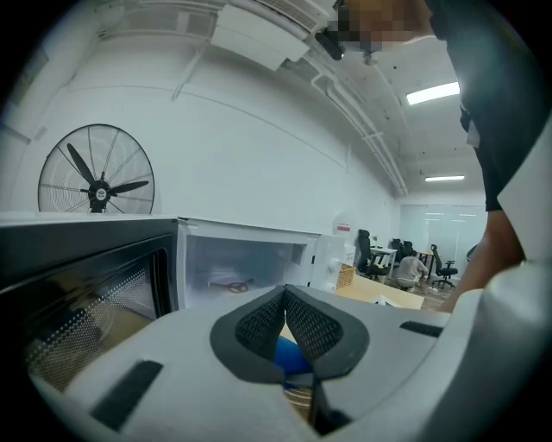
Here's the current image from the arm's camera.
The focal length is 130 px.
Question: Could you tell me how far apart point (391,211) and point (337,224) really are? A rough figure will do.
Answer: About 3.4 meters.

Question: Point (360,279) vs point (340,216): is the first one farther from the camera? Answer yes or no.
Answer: No.

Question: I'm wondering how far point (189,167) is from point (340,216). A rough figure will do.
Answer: About 1.9 meters.

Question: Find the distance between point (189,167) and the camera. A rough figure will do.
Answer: About 0.9 meters.

